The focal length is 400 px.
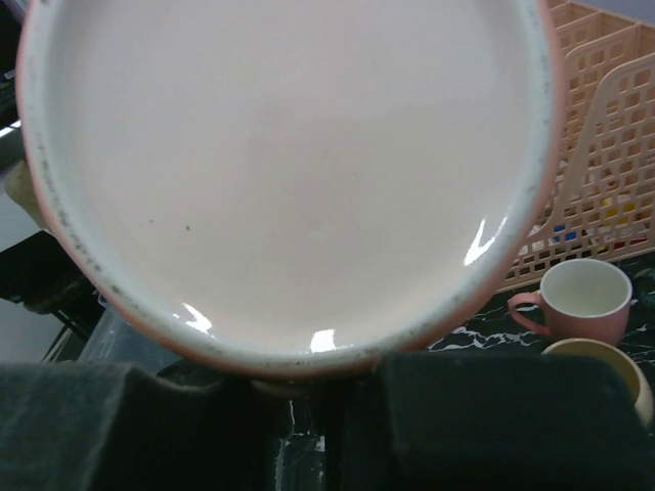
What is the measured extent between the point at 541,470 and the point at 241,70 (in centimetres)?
7.2

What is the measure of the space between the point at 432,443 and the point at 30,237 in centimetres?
151.8

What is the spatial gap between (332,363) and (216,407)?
0.086ft

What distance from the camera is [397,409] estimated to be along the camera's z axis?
0.035 meters

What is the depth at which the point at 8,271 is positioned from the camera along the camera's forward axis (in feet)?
4.211

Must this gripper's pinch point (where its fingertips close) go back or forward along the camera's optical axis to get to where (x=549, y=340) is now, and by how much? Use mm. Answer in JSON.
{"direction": "forward", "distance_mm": 350}

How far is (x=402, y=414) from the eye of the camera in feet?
0.111

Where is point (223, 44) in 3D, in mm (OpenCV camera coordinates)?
(-19, -37, 72)

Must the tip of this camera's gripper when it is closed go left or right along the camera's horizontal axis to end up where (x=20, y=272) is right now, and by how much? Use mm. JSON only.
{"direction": "left", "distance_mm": 1001}

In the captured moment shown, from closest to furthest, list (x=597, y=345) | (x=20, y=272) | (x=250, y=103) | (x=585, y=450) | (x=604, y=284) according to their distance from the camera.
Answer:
(x=585, y=450), (x=250, y=103), (x=597, y=345), (x=604, y=284), (x=20, y=272)

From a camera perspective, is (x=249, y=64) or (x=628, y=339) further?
(x=628, y=339)

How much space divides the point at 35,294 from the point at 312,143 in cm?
167.9

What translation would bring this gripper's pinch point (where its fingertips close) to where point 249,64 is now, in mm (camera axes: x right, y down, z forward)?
(-6, -50, -78)

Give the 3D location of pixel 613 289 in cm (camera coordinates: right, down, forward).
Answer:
(29.1, 4.1, 40.6)

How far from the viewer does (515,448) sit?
0.098 ft

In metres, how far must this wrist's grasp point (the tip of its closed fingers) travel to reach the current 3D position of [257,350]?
0.079

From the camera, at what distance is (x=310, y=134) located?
0.070 meters

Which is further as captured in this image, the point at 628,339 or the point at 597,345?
the point at 628,339

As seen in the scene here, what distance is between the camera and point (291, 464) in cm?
50.8

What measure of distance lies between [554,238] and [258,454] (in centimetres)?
56.6

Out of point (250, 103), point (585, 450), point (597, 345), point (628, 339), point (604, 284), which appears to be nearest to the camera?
point (585, 450)

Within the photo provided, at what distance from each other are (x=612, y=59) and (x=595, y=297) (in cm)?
27.9

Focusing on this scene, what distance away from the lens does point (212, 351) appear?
0.234 feet

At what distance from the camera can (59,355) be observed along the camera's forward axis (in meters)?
2.232

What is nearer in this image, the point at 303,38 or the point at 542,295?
the point at 303,38

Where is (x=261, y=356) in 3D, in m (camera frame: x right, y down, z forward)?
(-0.012, 0.019, 0.071)

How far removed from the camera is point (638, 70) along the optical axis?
391 mm
